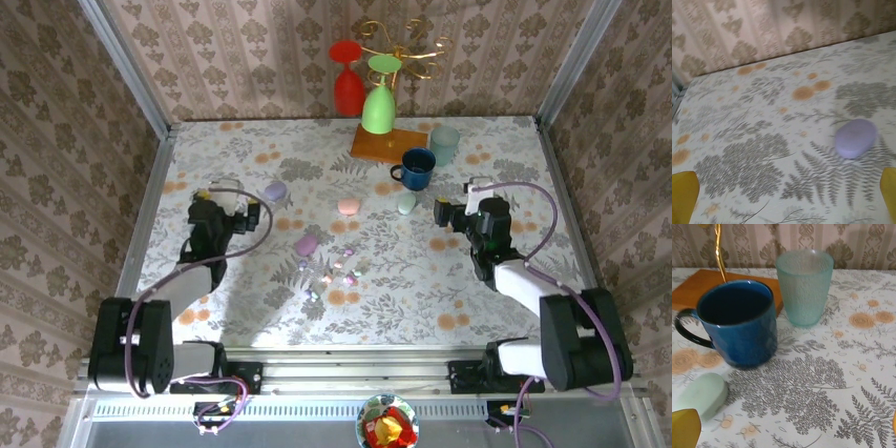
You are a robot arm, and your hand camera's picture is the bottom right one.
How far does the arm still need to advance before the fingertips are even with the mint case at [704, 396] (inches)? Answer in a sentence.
The axial distance from the jaws to the mint case at [704, 396] is 3.8in.
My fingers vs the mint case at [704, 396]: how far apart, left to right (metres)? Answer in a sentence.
Compared with the fingertips, the mint case at [704, 396] sits off to the side by 0.098m to the left.
